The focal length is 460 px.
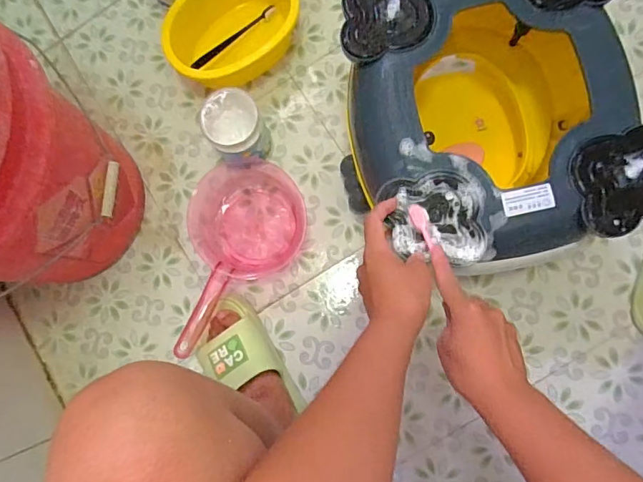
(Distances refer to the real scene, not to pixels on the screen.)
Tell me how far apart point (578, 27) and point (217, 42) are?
509 mm

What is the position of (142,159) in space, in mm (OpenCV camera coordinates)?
(-304, -138, 770)

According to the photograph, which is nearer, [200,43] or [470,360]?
[470,360]

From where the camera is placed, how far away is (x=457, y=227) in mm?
490

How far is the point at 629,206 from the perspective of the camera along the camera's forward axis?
19.19 inches

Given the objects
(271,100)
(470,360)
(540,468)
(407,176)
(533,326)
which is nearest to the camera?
(540,468)

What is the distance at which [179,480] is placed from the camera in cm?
23.6

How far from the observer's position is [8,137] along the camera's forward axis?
1.367ft

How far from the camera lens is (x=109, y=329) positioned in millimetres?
727

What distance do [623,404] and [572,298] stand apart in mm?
163

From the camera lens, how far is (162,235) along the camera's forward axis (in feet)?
2.444

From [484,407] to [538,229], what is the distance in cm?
21.8

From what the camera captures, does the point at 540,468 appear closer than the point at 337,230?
Yes

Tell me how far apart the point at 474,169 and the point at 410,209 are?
0.080 m

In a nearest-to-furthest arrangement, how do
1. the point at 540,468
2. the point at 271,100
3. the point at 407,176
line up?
the point at 540,468 < the point at 407,176 < the point at 271,100

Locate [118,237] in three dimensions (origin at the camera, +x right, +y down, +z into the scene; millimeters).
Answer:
(-313, -5, 690)

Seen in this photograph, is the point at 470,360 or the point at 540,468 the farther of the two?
the point at 470,360

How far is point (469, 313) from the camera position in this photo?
40.7 centimetres

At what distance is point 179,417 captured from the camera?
0.254 meters

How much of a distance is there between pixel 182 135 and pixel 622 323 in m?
0.736

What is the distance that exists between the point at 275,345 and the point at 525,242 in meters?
0.386

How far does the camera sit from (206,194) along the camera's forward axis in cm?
73.5

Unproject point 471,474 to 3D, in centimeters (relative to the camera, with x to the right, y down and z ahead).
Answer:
(21.6, 33.9, 66.7)
